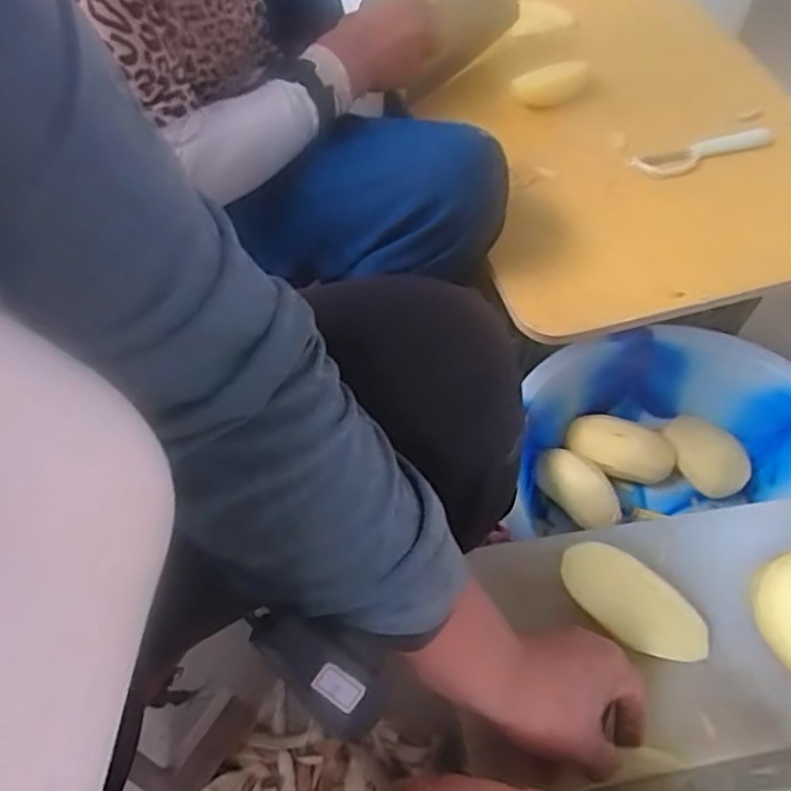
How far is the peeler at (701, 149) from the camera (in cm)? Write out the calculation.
Opposite edges: (636, 169), (773, 134)
True size: about 14.3 cm
Size in pixels = sqrt((773 - 636)^2 + (169 - 134)^2) = 141 px
Focal length: about 680 px
Distance from the camera = focal length * true size / size in pixels = 680 * 14.3 / 141 = 69.0 cm
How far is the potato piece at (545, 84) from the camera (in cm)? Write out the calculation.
Opposite edges: (512, 97), (590, 74)
True size: about 8.7 cm
Size in pixels = sqrt((590 - 512)^2 + (97 - 74)^2) = 81 px
Distance from the camera = focal length * true size / size in pixels = 680 * 8.7 / 81 = 73.0 cm
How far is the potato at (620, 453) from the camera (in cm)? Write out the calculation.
Opposite edges: (567, 431), (675, 467)
True size: about 13.2 cm
Size in pixels = sqrt((675 - 567)^2 + (467 - 431)^2) = 114 px
Distance from the camera = focal length * true size / size in pixels = 680 * 13.2 / 114 = 78.7 cm
